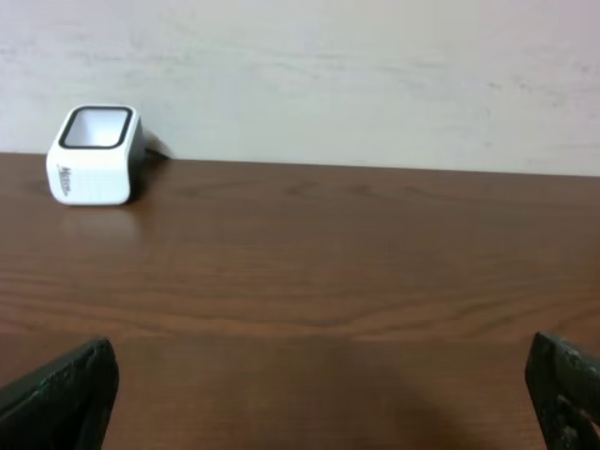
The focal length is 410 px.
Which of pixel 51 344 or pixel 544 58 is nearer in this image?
pixel 51 344

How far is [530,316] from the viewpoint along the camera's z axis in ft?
1.139

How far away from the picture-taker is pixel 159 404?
0.268 meters

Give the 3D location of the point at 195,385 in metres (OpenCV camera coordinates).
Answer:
(-0.071, 0.110, 0.280)

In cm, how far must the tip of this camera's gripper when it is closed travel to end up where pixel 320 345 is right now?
22.7

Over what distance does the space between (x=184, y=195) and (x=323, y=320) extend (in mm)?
268

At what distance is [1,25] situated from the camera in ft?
1.696

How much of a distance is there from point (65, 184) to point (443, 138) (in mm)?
491

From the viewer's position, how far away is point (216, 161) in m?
0.606

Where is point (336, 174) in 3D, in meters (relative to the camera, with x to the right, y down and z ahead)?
(0.054, -0.073, 0.583)

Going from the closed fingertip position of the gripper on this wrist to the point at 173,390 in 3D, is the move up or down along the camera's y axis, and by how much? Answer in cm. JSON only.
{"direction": "down", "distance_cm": 7.8}

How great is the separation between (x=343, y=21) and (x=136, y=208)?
34.0 centimetres

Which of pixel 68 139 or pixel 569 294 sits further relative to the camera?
pixel 68 139

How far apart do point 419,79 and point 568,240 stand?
0.898ft

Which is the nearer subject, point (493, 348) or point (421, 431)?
point (421, 431)

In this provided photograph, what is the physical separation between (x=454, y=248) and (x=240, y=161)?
33.1cm

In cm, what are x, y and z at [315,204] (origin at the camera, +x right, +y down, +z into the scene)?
(2.0, -2.6, 50.7)

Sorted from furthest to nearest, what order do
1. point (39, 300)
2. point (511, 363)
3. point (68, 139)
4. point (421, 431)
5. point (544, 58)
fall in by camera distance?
point (544, 58) → point (68, 139) → point (39, 300) → point (511, 363) → point (421, 431)

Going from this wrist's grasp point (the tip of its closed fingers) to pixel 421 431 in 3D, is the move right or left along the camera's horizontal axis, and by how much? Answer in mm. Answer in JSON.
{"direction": "right", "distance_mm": 75}

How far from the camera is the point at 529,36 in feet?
1.664

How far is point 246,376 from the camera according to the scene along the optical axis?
0.287 m

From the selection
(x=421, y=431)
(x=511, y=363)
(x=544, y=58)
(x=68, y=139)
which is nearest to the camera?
(x=421, y=431)

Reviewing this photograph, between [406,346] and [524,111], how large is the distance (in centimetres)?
42.3

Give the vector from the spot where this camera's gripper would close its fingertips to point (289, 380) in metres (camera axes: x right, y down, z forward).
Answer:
(-0.011, 0.075, 0.191)

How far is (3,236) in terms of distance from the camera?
1.389 ft

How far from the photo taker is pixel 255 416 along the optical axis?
0.860ft

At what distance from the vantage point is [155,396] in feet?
0.893
